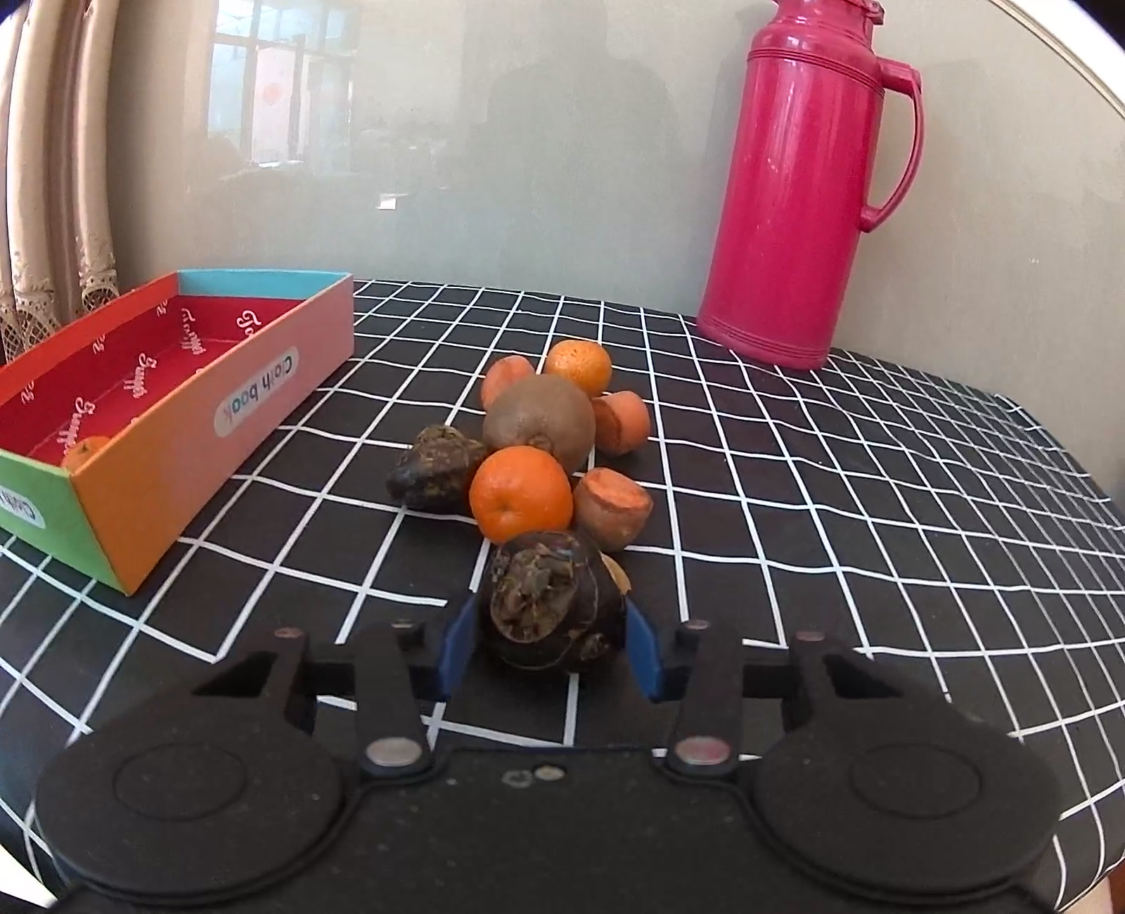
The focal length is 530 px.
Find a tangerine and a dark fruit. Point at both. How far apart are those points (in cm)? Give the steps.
Tangerine: at (521, 490), depth ≈ 18.5 cm
Dark fruit: at (553, 604), depth ≈ 13.9 cm
Offset in the image plane ≈ 3.2 cm
Depth offset = 18.5 − 13.9 = 4.6 cm
Distance = √(offset in the image plane² + depth offset²) = √(3.2² + 4.6²) = 5.6 cm
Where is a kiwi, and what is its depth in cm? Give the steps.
Pixel: (545, 410)
Edge pixels: (493, 402), (595, 434)
Size in pixels = √((595 − 493)² + (434 − 402)²) = 107 px
Real size ≈ 4.7 cm
Distance from the camera = focal length × real size ÷ size in pixels = 530 × 4.7 ÷ 107 = 23.3 cm
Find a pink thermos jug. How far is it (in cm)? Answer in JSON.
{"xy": [799, 211], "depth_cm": 35.9}
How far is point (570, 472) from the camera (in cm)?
22.5
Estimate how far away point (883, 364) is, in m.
0.492
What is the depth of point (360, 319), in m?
0.402
